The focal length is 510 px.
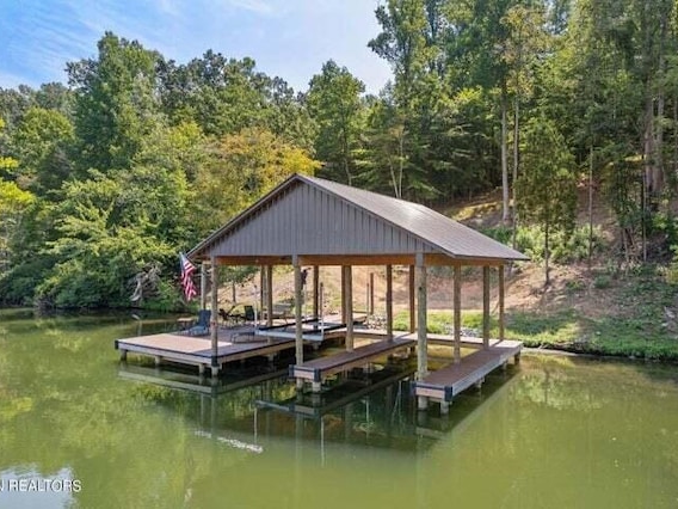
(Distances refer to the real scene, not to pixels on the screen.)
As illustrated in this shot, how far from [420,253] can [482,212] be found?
2042cm

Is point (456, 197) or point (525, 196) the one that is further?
point (456, 197)

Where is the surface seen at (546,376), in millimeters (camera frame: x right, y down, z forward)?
(4888, 2886, 11876)

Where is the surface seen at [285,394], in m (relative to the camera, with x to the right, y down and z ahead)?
(-1.14, 3.02, 11.03)

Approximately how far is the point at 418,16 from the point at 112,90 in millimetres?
20223

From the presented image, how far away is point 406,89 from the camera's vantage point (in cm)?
2957

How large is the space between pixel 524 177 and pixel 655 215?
4.82 m

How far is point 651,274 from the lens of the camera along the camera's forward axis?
16.7 m

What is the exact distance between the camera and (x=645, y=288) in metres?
16.1

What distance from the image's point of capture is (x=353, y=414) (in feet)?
31.5

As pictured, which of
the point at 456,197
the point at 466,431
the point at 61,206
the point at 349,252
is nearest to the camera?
the point at 466,431

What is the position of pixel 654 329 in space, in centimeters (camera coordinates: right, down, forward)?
(884, 209, 1400)

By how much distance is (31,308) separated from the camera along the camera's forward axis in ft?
92.5

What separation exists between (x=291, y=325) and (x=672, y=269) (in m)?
10.7

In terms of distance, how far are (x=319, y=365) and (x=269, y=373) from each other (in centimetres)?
266

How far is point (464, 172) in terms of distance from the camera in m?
30.9

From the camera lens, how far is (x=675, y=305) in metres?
14.8

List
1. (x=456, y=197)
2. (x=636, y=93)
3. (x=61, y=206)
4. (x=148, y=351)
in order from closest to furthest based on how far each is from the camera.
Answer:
(x=148, y=351)
(x=636, y=93)
(x=61, y=206)
(x=456, y=197)

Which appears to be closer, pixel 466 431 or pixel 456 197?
pixel 466 431

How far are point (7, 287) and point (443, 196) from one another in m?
27.0

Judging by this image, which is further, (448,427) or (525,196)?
(525,196)

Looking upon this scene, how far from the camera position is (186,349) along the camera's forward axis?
13001 millimetres

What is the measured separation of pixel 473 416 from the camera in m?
9.29
